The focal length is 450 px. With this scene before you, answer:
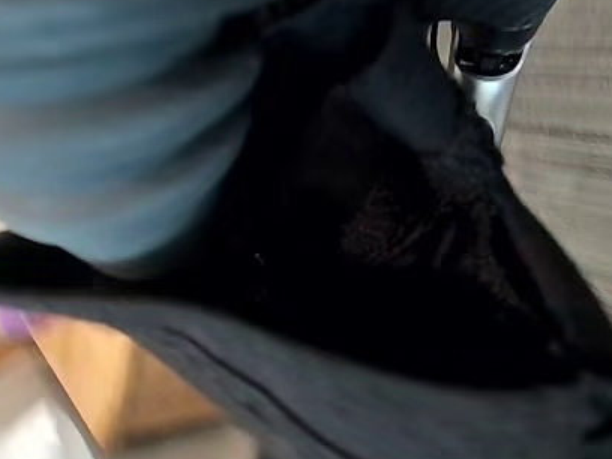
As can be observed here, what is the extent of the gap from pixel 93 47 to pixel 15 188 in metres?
0.02

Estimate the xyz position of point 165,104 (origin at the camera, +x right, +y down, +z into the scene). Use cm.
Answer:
(-1.5, -1.3, 5.0)

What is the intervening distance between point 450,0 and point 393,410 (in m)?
0.07

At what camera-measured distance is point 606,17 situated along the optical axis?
0.65 metres

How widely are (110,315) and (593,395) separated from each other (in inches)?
2.64

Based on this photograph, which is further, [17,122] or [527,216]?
[527,216]

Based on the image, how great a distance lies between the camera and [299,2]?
64 millimetres

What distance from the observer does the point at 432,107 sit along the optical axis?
2.96 inches

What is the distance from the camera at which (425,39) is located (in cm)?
7.5

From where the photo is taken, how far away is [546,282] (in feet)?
0.22

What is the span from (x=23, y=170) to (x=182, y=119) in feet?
0.06

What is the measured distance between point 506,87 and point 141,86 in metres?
0.10

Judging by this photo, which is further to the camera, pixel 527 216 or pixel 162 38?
pixel 527 216

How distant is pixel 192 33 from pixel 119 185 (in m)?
0.02

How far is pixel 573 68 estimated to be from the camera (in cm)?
67.7

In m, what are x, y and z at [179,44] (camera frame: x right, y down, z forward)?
(-0.013, -0.019, 0.048)

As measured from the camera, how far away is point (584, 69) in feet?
2.19

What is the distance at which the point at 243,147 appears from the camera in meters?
0.07

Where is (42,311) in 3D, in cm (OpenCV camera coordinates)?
(-3.6, 1.1, 6.4)

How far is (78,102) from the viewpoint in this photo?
0.05 m
